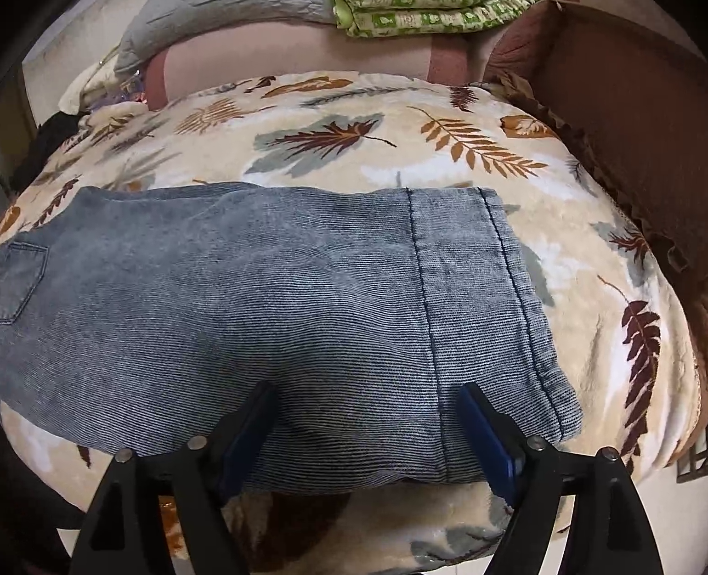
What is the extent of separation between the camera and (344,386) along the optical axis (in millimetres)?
106

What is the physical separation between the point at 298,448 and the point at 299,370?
3.2cm

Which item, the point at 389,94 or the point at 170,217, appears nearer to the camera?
the point at 170,217

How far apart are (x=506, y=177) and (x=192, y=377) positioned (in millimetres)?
309

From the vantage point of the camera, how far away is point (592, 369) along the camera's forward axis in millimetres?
120

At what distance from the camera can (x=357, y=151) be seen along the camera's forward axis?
9.86 inches

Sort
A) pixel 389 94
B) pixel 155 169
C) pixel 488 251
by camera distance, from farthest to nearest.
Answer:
pixel 389 94 → pixel 155 169 → pixel 488 251

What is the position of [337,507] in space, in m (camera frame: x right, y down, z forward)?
(-0.008, 0.095, 0.095)

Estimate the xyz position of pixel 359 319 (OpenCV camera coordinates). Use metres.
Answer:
(0.003, 0.014, 0.126)

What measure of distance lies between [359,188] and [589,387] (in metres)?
0.214

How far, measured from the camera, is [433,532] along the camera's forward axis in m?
0.088

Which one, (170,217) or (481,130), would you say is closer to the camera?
(170,217)

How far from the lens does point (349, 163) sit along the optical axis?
0.237 meters

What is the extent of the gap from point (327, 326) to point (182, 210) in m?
0.157

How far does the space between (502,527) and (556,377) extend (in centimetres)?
8.1

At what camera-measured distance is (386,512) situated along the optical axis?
3.70 inches

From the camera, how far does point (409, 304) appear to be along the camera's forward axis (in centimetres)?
13.2

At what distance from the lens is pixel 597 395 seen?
0.111 meters

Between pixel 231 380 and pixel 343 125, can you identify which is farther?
pixel 343 125

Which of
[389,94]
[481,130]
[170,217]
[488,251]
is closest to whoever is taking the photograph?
[488,251]

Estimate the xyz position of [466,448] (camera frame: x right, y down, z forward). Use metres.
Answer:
(0.044, 0.063, 0.092)

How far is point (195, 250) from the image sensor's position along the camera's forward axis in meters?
0.154

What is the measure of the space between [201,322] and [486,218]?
17.4 centimetres
